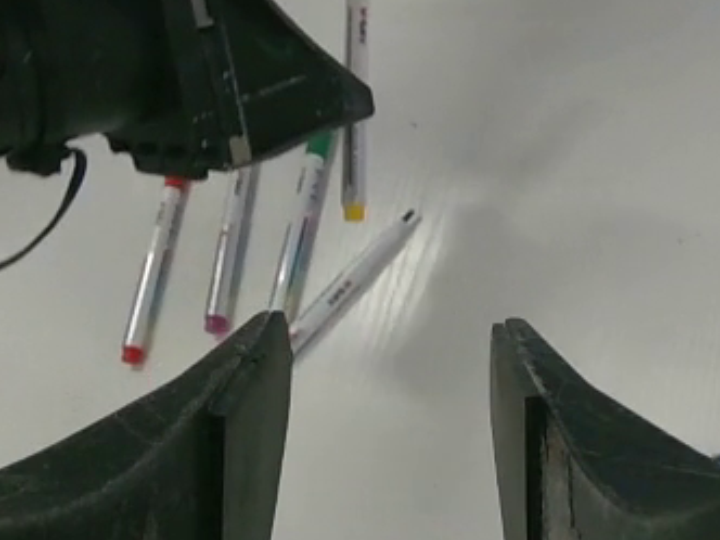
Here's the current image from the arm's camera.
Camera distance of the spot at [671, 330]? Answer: I'd estimate 33.6 cm.
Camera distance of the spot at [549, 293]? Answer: I'd estimate 36.6 cm.
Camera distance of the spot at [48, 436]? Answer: I'd estimate 46.2 cm.
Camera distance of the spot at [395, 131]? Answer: I'd estimate 43.8 cm.
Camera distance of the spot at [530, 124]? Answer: I'd estimate 40.3 cm.
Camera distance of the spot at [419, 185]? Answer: I'd estimate 41.8 cm.
